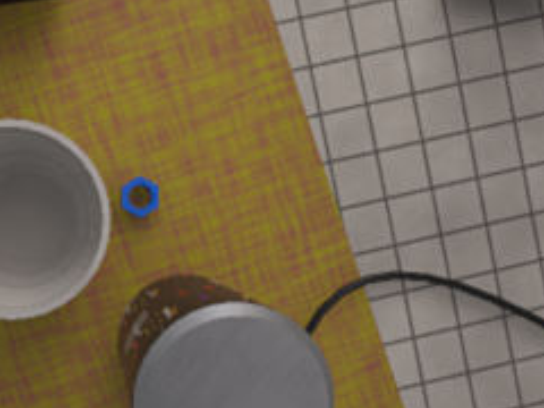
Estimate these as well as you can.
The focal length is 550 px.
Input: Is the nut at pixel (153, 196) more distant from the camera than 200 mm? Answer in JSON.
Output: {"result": true}
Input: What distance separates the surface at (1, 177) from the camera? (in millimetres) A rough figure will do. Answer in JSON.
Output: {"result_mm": 260}
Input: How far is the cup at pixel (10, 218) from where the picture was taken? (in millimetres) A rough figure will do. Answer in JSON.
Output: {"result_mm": 264}
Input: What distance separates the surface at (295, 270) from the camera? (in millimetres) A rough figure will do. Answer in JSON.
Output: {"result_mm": 321}
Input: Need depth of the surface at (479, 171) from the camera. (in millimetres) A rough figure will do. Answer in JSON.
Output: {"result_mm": 360}
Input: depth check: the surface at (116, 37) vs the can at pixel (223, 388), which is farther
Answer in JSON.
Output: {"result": "surface at (116, 37)"}
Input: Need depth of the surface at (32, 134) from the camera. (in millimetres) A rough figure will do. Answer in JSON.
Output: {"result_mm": 211}
